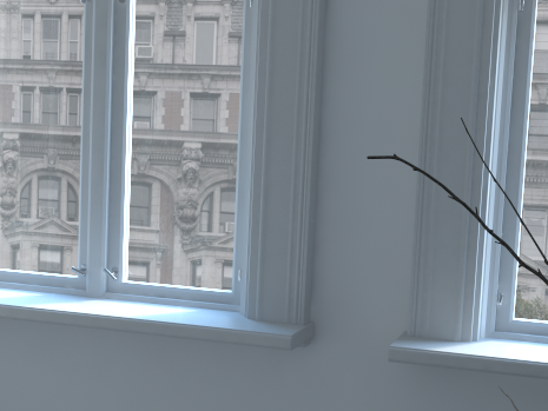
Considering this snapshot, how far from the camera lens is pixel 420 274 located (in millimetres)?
2845

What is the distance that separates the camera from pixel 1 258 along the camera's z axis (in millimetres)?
3411

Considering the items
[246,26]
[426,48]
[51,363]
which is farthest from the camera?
[51,363]

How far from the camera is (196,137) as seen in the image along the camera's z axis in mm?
3180

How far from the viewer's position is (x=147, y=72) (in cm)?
322

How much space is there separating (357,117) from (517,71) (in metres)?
0.45

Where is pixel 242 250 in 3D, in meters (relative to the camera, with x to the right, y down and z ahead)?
(-0.10, 0.13, 3.13)

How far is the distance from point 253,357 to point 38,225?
0.85 m

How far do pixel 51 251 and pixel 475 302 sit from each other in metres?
1.37

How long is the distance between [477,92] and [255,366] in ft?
3.36

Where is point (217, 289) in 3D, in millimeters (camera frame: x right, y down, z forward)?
(-173, 256, 3186)

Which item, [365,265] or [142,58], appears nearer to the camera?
[365,265]

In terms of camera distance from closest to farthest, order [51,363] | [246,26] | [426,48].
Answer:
1. [426,48]
2. [246,26]
3. [51,363]

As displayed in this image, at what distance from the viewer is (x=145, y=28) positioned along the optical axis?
3209 mm

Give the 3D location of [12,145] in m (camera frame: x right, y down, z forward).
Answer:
(-0.84, -0.19, 3.37)

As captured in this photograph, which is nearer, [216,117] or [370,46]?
[370,46]

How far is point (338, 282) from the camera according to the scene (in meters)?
2.99

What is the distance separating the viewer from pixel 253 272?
300cm

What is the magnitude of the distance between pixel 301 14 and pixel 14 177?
1113mm

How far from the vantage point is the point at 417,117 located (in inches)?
114

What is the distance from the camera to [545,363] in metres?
2.60

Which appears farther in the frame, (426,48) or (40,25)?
(40,25)

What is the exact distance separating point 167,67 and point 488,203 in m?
1.06
